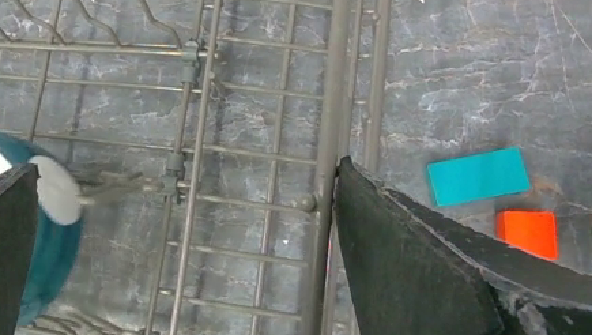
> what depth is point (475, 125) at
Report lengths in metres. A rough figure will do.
0.38 metres
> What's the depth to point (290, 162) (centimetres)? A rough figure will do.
39 centimetres
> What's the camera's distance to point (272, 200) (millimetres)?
391 millimetres
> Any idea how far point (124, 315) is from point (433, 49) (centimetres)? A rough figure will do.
27 centimetres
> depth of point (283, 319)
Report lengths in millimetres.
381 millimetres
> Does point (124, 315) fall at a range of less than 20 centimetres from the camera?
no
